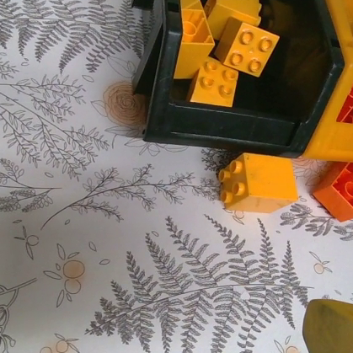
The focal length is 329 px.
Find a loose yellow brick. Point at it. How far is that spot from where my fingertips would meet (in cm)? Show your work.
Where the fingertips would meet: pixel (140, 317), depth ≈ 9.4 cm
Loose yellow brick: pixel (258, 181), depth ≈ 21.7 cm
Ahead = object depth - fingertip depth = 21.7 - 9.4 = 12.3 cm
Right of the fingertips ≈ 8.0 cm
Down from the fingertips ≈ -4.4 cm
Straight-line distance = √(ahead² + right² + down²) = √(12.3² + 8.0² + (-4.4)²) = 15.3 cm
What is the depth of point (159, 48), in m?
0.194
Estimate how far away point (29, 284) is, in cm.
19.1
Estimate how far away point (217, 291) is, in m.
0.218
